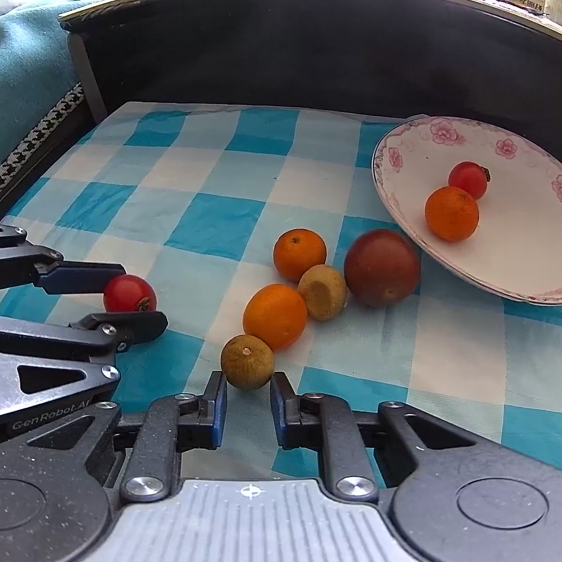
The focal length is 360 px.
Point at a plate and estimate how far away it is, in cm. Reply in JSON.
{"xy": [537, 247], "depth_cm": 18.8}
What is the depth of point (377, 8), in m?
0.195
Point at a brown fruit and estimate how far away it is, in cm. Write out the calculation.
Pixel: (381, 269)
Endpoints: (361, 235), (400, 300)
Span in pixels = √((400 - 361)² + (300 - 235)²) = 76 px
True span ≈ 4.0 cm
Distance from the camera = focal length × true span / span in pixels = 360 × 4.0 / 76 = 18.9 cm
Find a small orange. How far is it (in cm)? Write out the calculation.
Pixel: (276, 311)
Endpoints: (250, 299), (303, 331)
Span in pixels = √((303 - 250)² + (331 - 299)²) = 62 px
True span ≈ 3.1 cm
Distance from the camera = focal length × true span / span in pixels = 360 × 3.1 / 62 = 18.0 cm
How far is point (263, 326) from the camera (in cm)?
17.4
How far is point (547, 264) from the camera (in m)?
0.177
